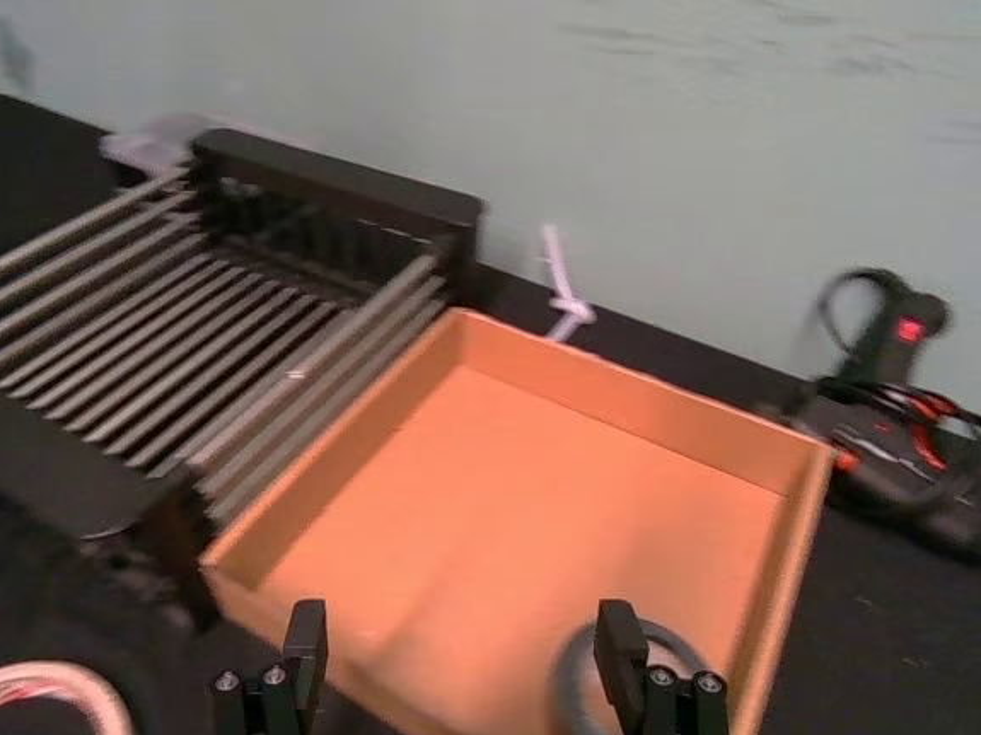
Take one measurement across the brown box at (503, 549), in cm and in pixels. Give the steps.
Actual size ≈ 20.3 cm
Opposite edges: (286, 472), (779, 649)
Size in pixels = √((779 − 286)² + (649 − 472)²) = 524 px
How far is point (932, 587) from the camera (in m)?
0.30
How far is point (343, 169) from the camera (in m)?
0.40
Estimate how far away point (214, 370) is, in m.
0.39
